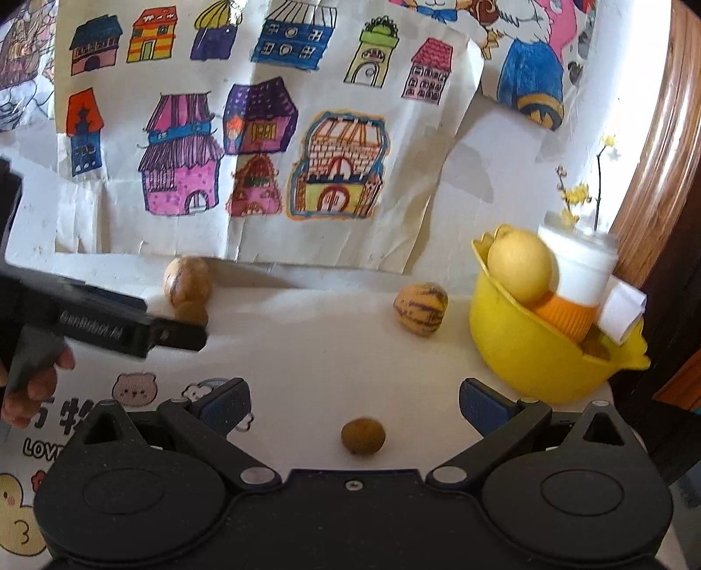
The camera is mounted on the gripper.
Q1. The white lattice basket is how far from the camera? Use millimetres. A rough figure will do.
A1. I can't spot any white lattice basket.

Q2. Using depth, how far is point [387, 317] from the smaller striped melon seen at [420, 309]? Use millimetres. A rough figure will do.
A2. 43 millimetres

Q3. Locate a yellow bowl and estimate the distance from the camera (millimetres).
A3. [521, 350], 239 millimetres

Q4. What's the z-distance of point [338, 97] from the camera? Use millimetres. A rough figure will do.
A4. 225 millimetres

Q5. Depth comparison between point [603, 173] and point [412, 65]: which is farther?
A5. point [603, 173]

